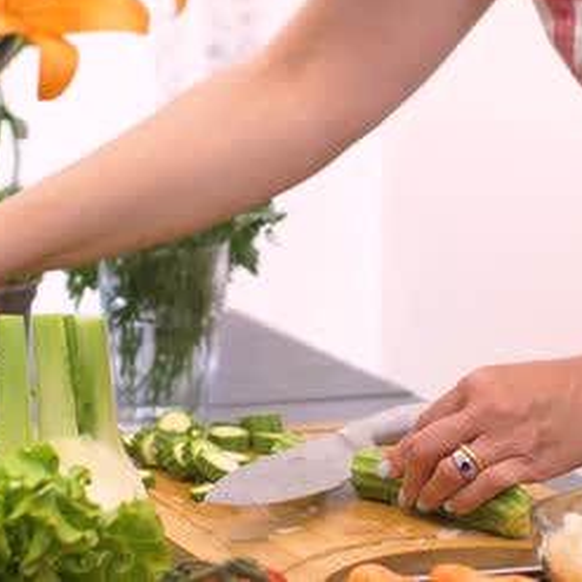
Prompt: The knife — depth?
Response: 2.40 m

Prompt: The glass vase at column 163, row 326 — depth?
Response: 2.75 m

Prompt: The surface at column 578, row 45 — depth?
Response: 2.42 m

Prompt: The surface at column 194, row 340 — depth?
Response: 2.76 m

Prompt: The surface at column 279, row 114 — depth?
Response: 2.65 m

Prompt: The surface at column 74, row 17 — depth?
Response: 2.69 m

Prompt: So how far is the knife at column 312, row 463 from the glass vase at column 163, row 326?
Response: 0.38 m

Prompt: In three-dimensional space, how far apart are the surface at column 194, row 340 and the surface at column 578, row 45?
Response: 0.51 m

